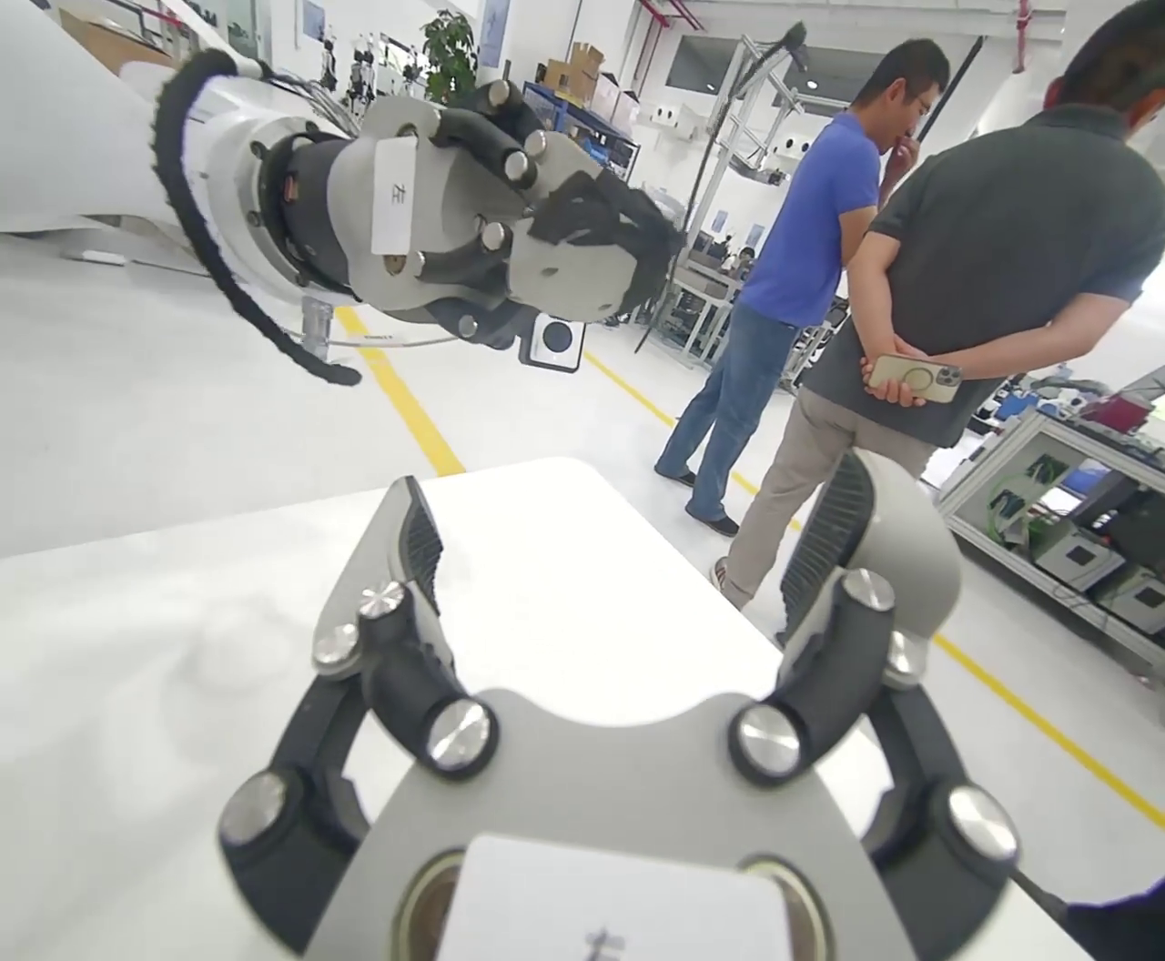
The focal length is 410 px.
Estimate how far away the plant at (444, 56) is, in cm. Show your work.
Real span ≈ 50.5 cm
Edges: (427, 58), (476, 55)
Span in the image = √((476 − 427)² + (58 − 55)²) = 49 px
Distance from the camera = focal length × real span ÷ span in the image = 410 × 50.5 ÷ 49 = 422.6 cm
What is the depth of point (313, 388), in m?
1.584
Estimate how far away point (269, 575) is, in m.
0.322
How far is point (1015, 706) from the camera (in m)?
1.646
